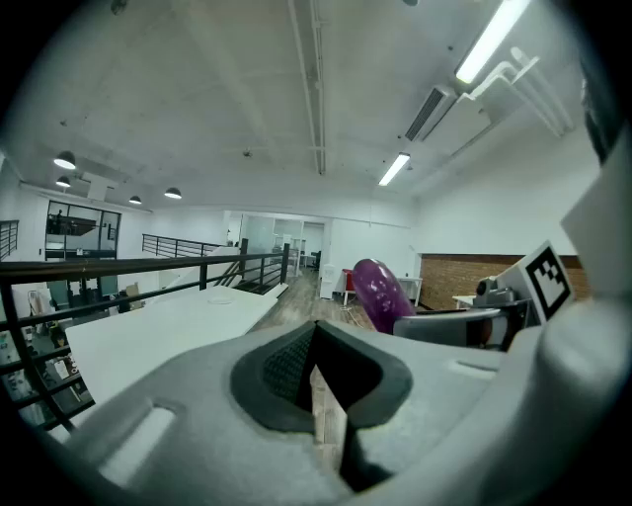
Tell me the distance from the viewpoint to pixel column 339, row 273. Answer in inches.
Approx. 163.5 inches
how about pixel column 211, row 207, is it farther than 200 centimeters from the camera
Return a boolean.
True
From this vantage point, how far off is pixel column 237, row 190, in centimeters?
Approx. 426.2 centimeters
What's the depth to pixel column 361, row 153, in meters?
Approx. 3.016 meters
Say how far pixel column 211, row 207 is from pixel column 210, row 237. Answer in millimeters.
Approx. 1121 millimeters
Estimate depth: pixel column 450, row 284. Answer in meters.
Approx. 2.644 meters
